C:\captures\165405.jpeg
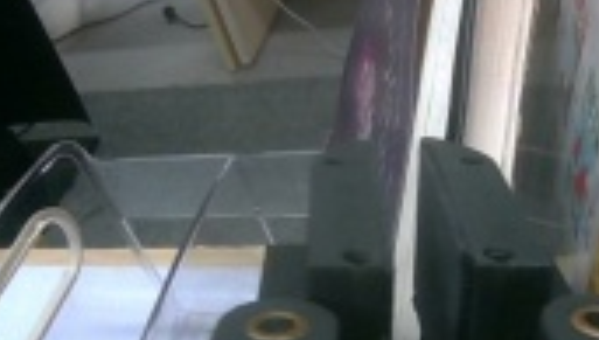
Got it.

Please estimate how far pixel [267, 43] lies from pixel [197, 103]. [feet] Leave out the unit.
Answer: 0.8
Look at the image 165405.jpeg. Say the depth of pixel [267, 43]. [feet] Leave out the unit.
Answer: 6.1
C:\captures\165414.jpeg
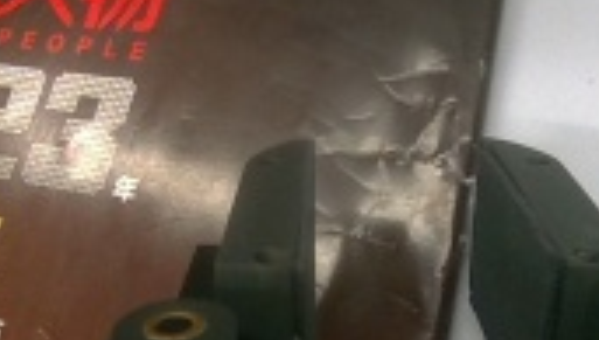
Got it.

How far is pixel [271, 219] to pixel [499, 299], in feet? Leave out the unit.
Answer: 0.1
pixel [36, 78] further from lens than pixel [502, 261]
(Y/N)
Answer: Y
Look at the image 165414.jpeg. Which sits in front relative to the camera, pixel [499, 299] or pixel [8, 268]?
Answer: pixel [499, 299]
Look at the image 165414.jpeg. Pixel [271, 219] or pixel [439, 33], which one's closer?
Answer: pixel [271, 219]
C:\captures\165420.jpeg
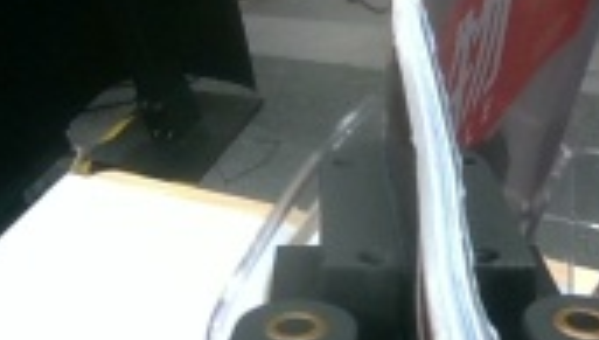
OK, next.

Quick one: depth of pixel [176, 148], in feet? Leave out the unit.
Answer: 5.4
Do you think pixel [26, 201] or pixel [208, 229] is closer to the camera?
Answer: pixel [208, 229]
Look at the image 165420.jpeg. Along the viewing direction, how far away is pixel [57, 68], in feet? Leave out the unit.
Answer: 5.2
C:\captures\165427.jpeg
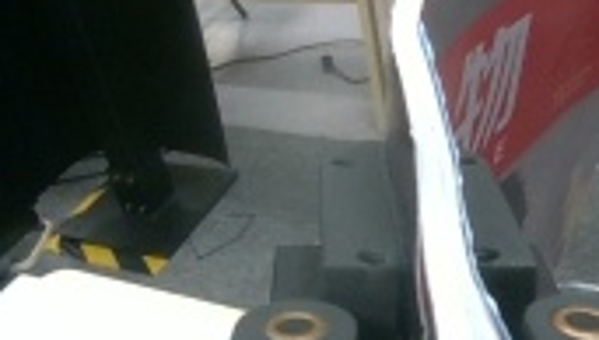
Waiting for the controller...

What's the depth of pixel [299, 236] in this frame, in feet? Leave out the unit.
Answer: 5.0
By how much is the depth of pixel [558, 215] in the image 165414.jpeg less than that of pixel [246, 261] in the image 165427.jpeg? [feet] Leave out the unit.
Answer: 4.7
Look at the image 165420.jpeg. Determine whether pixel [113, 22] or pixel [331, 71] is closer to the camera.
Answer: pixel [113, 22]
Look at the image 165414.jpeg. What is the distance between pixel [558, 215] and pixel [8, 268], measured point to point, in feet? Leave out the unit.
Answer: 0.3
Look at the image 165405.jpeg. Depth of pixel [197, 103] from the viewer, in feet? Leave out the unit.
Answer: 5.8
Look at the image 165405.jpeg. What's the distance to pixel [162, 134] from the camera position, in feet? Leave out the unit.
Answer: 5.6
